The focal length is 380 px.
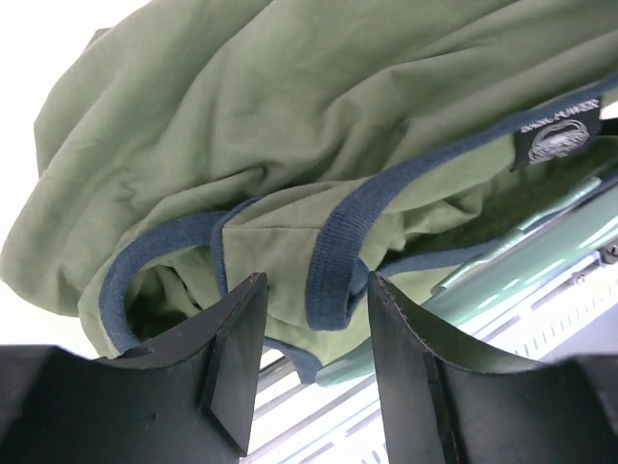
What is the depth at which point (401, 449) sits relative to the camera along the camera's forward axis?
90 mm

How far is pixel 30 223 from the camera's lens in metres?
0.177

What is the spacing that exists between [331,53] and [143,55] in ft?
0.298

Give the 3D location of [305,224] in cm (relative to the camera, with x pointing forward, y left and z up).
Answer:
(14.8, 0.3, 0.3)

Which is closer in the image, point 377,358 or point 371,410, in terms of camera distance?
point 377,358

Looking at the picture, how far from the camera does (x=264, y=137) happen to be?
18.2 centimetres

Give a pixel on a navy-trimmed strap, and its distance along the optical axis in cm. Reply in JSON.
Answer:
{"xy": [338, 257], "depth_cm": 14.3}

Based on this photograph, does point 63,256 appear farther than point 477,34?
No

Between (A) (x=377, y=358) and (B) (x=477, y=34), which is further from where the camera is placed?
(B) (x=477, y=34)

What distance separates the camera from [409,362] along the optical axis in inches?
3.14

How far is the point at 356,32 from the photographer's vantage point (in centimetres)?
19.4

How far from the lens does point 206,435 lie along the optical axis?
72 millimetres

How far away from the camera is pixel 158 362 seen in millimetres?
65

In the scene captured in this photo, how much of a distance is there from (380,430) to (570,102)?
0.883 ft

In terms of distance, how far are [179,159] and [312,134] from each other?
0.067 metres

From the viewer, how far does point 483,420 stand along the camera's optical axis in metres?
0.052

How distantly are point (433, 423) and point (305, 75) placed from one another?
17.0 centimetres

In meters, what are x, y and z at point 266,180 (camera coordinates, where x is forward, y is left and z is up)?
(0.186, 0.024, 0.026)
